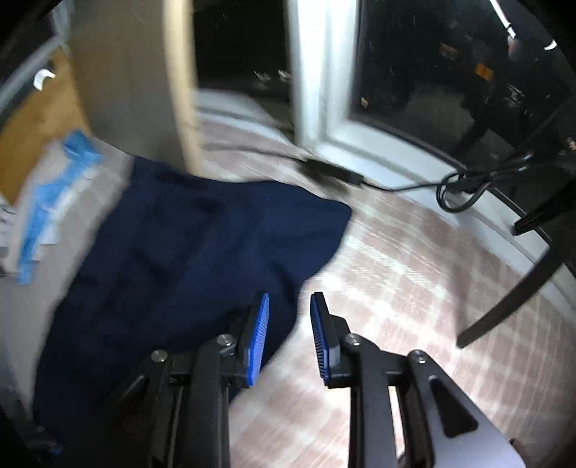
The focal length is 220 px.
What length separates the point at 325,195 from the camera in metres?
0.20

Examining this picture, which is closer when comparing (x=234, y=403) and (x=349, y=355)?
(x=349, y=355)

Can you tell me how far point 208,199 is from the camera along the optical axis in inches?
7.51

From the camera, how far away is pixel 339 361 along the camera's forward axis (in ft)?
0.24

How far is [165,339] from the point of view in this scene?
138 millimetres

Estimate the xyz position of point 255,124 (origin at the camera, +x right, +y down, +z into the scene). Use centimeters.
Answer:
(-4.4, -15.5, 26.6)

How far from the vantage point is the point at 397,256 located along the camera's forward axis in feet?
0.56

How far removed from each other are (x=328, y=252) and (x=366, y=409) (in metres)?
0.13

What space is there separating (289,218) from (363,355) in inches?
5.07

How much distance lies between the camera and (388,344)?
140mm

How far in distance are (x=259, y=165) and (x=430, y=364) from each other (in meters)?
0.23

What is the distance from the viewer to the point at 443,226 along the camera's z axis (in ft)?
0.58

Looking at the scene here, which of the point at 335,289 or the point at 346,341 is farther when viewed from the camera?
the point at 335,289

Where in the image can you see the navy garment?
(187, 259)

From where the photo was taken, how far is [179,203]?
19.8cm

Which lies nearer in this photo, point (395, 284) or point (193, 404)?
point (193, 404)

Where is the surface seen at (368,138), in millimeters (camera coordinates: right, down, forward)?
(89, -114, 217)

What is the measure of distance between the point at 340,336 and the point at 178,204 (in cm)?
18.8
